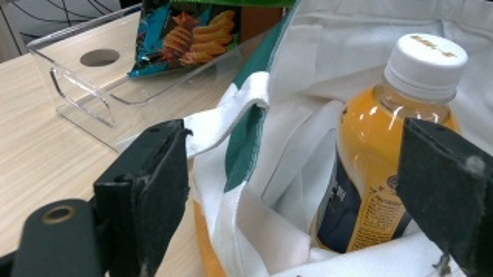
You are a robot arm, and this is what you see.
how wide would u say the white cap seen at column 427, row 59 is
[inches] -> 1.1 inches
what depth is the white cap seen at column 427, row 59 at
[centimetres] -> 13.3 centimetres
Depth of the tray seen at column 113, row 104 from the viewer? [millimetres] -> 254 millimetres
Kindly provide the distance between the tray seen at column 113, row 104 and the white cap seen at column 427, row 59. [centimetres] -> 21.8 centimetres
